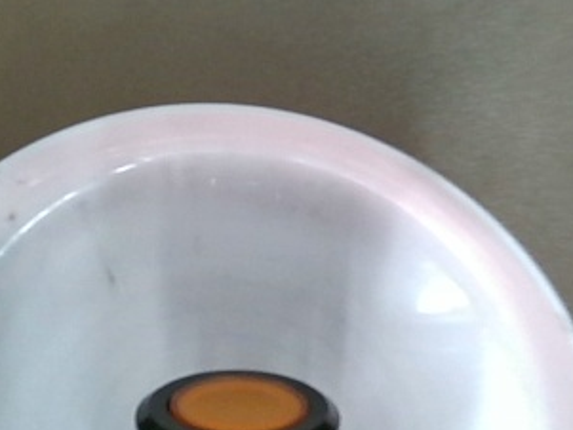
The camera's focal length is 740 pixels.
What's the distance from my viewpoint to pixel x=8, y=364?
It's roughly 18.6 centimeters from the lens.
camera to the pink plate at x=65, y=326 distance pls
Depth: 18.4 centimeters.
Could you estimate how far pixel x=103, y=335 is from the camera?
Pixel x=103, y=335 sits about 18.3 centimeters away.
Is the orange switch at x=238, y=425 more in the foreground than pixel x=153, y=141? Yes or no?
yes
What distance separates the pink plate at x=65, y=326 from the orange switch at x=238, y=425?
Roughly 7.3 centimeters.
Depth of pixel x=130, y=67 from the viewer?
About 18.0 centimeters.
Along the viewing direction, how far away is pixel x=145, y=370?
Approximately 18.3 centimeters.
Give me the depth of pixel x=358, y=193.
17.0 centimeters.
